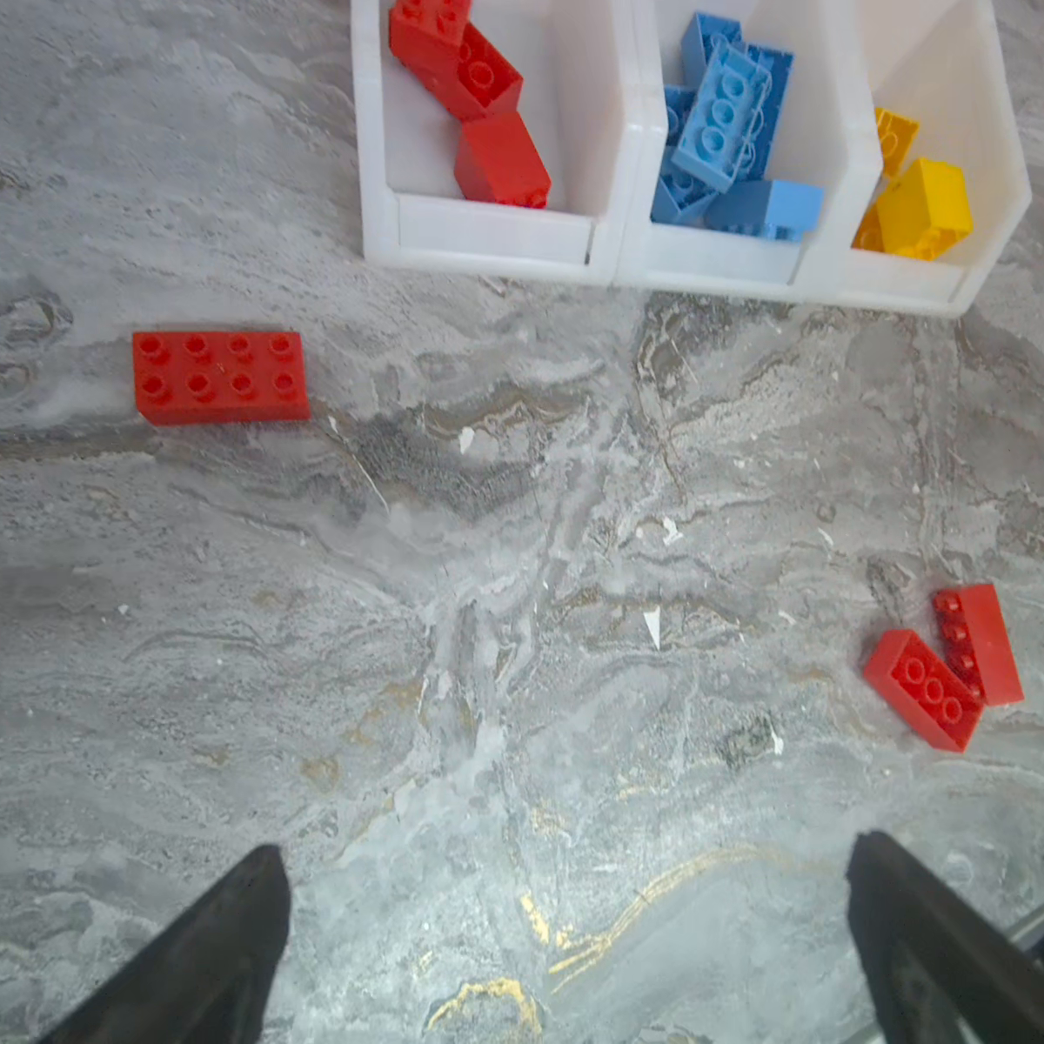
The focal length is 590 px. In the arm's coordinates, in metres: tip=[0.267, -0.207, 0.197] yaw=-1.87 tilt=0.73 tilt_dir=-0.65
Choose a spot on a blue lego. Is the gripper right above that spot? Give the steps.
Blue lego: pixel (721, 128)
Spot straight below the gripper: (445, 746)
Error right in the picture ≈ 0.120 m
Error up in the picture ≈ 0.280 m
Picture right, in the arm's axes = (cos(yaw), sin(yaw)) = (cos(-1.87), sin(-1.87)) = (-0.295, -0.956)
Picture up, in the arm's axes = (-sin(yaw), cos(yaw)) = (0.956, -0.295)
Move = error right * picture right + error up * picture up = 0.120 * (-0.295, -0.956) + 0.280 * (0.956, -0.295) = (0.232, -0.197) m
New position = tip + move = (0.267, -0.207) + (0.232, -0.197) = (0.499, -0.404) m
Distance to move = sqrt(0.232^2 + (-0.197)^2) = 0.304 m
Lined up (within 0.02 m)? 0.304 >= 0.02, so no
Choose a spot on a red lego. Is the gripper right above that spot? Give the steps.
Red lego: pixel (205, 378)
Spot straight below the gripper: (445, 746)
Error right in the picture ≈ -0.105 m
Error up in the picture ≈ 0.142 m
Picture right, in the arm's axes = (cos(yaw), sin(yaw)) = (cos(-1.87), sin(-1.87)) = (-0.295, -0.956)
Picture up, in the arm's axes = (-sin(yaw), cos(yaw)) = (0.956, -0.295)
Move = error right * picture right + error up * picture up = -0.105 * (-0.295, -0.956) + 0.142 * (0.956, -0.295) = (0.167, 0.058) m
New position = tip + move = (0.267, -0.207) + (0.167, 0.058) = (0.434, -0.149) m
Distance to move = sqrt(0.167^2 + 0.058^2) = 0.177 m
Lined up (within 0.02 m)? 0.177 >= 0.02, so no
